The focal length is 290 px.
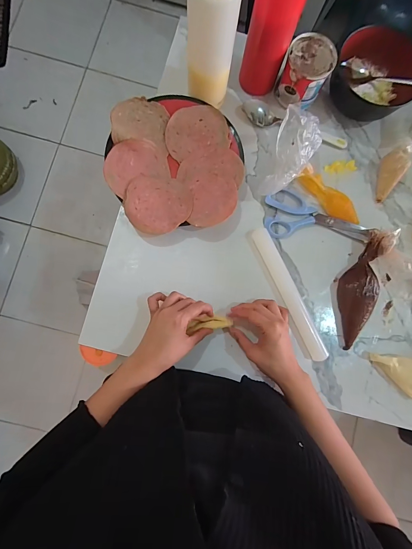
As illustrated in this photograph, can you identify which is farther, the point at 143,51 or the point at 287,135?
the point at 143,51

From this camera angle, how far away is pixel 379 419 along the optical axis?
1.481 feet

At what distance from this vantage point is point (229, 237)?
1.590 ft

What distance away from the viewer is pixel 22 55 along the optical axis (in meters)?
1.368

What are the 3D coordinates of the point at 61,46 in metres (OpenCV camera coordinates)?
(-0.690, -1.094, 1.376)

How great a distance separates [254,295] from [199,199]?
0.182 metres

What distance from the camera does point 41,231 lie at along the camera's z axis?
130.6cm

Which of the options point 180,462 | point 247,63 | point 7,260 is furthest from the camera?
point 7,260

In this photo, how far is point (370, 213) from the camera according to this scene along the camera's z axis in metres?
0.493

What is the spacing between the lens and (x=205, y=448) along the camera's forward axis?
24.4 centimetres

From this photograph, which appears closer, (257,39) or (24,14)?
(257,39)

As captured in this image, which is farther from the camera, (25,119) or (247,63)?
(25,119)

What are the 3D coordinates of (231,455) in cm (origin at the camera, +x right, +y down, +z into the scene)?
(2.2, 15.3, 24.2)

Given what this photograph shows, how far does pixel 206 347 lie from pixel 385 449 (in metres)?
1.562

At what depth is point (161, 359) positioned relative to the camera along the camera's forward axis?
0.379 m

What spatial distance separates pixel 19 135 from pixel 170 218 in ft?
4.383

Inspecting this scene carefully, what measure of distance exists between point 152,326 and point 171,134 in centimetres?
31.8

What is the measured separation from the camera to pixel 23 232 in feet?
4.220

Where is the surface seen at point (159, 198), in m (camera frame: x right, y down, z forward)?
(-0.075, -0.123, 0.462)

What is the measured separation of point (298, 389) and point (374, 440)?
5.068 feet

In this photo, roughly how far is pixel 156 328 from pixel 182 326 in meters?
0.040

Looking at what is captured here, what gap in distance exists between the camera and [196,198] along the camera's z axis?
1.524ft

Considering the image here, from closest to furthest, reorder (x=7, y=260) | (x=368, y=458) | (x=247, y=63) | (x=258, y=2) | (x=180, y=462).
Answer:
(x=180, y=462) → (x=258, y=2) → (x=247, y=63) → (x=7, y=260) → (x=368, y=458)
